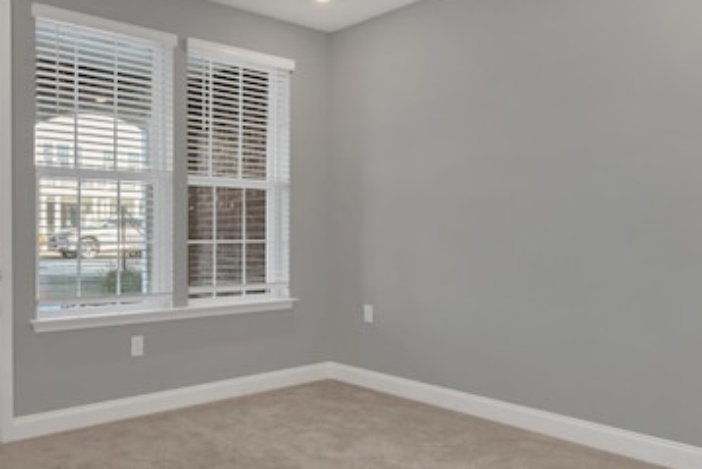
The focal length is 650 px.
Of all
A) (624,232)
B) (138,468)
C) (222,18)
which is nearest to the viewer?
(138,468)

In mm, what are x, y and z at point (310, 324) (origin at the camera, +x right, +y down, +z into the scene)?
(-315, 670, 4844)

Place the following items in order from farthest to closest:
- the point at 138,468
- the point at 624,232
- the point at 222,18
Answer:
the point at 222,18 > the point at 624,232 > the point at 138,468

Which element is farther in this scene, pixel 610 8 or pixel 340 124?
pixel 340 124

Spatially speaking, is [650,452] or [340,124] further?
[340,124]

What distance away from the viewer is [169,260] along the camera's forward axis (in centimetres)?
397

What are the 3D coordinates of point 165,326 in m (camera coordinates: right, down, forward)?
(-1.16, 0.58, 3.92)

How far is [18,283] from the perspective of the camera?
323 cm

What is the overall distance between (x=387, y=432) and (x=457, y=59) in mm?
2286

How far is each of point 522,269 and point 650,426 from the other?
3.25 feet

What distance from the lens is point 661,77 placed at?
134 inches

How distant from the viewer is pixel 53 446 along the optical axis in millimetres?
3162

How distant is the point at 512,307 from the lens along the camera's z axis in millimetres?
3958

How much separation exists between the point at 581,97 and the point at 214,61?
222cm

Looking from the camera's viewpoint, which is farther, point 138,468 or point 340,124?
point 340,124

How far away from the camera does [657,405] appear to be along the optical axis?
3.44 metres

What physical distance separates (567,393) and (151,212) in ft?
8.46

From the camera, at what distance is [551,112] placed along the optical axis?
3.79 m

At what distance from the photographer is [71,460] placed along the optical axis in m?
2.99

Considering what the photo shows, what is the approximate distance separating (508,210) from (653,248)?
0.80 meters

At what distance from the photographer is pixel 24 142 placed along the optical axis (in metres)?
3.24

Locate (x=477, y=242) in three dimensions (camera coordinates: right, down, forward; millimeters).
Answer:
(740, 48, 4126)

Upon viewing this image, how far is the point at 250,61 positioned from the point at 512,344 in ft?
8.15
